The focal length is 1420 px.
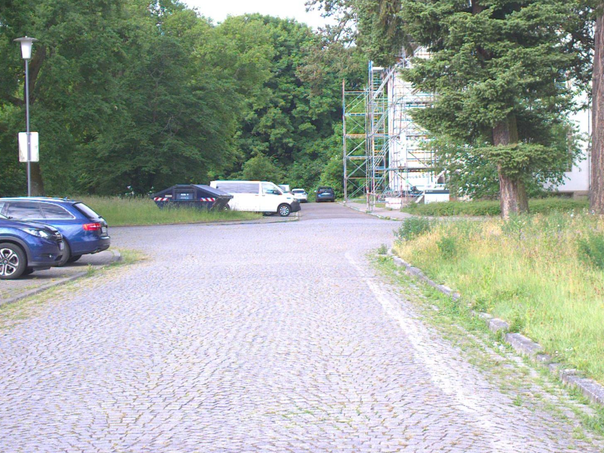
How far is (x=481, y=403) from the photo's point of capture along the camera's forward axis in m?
9.66

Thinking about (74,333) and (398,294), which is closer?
(74,333)

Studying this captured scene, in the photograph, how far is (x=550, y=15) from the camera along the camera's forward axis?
35764 millimetres

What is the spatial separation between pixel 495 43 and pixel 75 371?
85.3 feet

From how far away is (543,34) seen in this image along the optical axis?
3655 cm

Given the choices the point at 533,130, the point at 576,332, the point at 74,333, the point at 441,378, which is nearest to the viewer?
the point at 441,378

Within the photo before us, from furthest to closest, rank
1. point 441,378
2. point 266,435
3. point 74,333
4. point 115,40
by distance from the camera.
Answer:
point 115,40 → point 74,333 → point 441,378 → point 266,435

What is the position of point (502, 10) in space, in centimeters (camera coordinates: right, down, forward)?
(501, -533, 3523)

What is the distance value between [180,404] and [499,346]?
183 inches

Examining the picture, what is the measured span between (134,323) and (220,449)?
7.44m

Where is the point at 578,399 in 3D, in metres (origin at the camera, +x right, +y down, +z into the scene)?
(1.97, 1.23, 10.09)

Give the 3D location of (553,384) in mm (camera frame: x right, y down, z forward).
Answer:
(1943, 1212, 10944)

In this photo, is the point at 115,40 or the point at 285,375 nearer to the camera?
the point at 285,375

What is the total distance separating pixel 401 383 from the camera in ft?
35.7

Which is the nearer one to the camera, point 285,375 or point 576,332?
point 285,375

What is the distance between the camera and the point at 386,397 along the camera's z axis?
1005 cm

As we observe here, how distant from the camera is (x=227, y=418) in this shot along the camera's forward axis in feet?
30.3

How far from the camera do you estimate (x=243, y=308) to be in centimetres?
1693

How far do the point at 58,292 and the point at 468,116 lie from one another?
18568 mm

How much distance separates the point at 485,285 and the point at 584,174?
2174 inches

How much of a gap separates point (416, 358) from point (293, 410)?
113 inches

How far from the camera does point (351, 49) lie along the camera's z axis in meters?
40.9

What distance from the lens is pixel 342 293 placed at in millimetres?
19715
